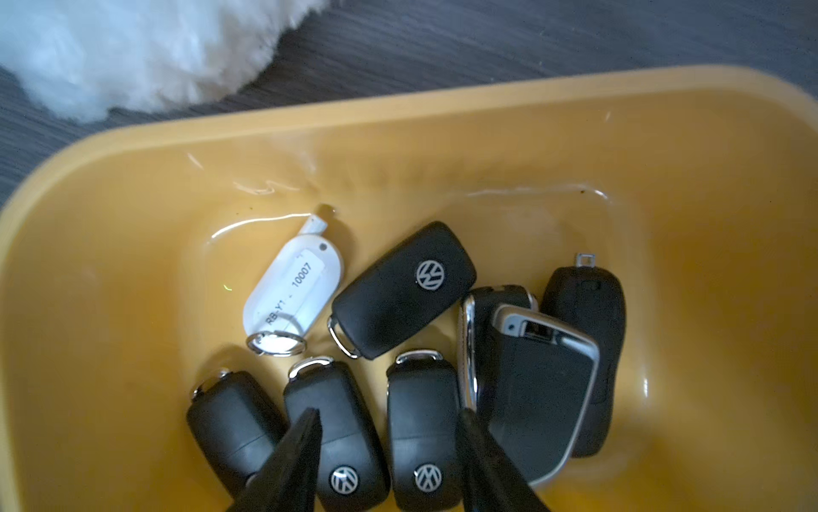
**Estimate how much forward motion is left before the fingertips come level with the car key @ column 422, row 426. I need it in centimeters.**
1.5 centimeters.

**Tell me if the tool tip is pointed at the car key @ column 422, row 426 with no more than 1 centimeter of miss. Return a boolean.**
False

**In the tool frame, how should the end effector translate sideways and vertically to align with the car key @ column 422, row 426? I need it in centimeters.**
Right by 1.0 centimeters, down by 2.4 centimeters.

